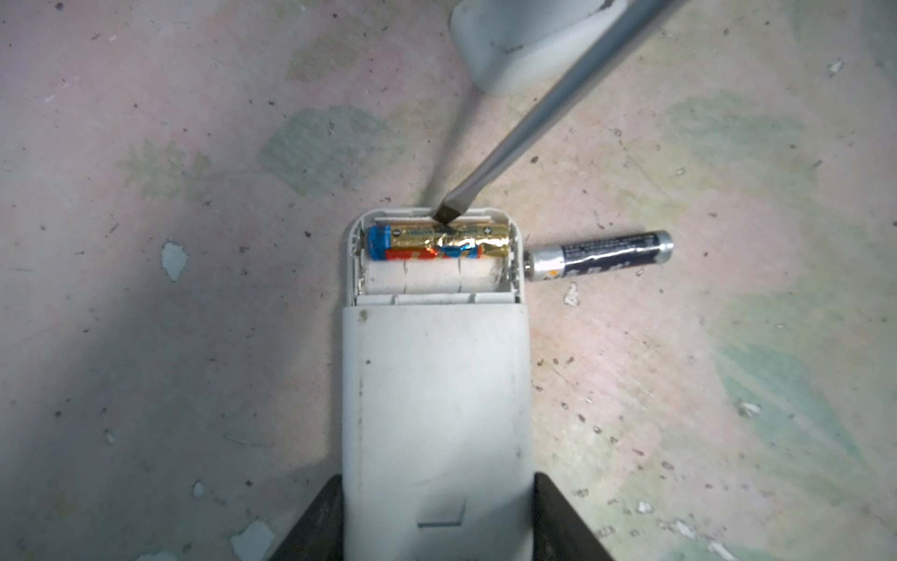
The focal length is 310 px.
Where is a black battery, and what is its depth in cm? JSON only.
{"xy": [601, 255], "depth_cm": 9.5}
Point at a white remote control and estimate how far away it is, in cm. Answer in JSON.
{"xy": [435, 398], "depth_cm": 8.6}
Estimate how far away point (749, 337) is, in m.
0.100
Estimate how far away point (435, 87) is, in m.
0.111
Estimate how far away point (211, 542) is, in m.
0.104
